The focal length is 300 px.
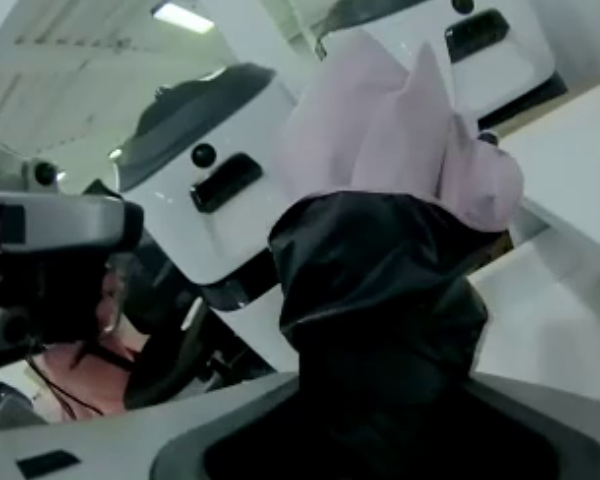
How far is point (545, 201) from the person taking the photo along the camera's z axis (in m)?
0.168

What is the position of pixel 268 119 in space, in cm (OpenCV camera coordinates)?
(-8.0, -27.8, 67.1)

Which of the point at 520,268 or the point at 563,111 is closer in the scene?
the point at 563,111

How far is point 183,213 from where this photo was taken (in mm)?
706

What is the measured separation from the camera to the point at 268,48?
1.103 metres

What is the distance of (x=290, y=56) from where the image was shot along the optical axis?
1114 mm

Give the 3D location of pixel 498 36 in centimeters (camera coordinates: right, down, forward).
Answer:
(43.5, -47.9, 49.3)

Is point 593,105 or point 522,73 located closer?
point 593,105

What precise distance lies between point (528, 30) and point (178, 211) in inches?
37.69

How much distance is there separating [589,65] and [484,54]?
1.290 feet

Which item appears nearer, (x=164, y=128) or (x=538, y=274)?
(x=538, y=274)

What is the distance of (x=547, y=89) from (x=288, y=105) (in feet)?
2.270

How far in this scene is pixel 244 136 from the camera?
66.1cm

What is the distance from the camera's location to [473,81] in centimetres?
54.7

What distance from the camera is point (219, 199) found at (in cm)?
70.1

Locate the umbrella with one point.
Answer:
[388,142]

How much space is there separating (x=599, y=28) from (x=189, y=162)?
1080 millimetres

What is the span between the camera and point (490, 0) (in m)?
0.459
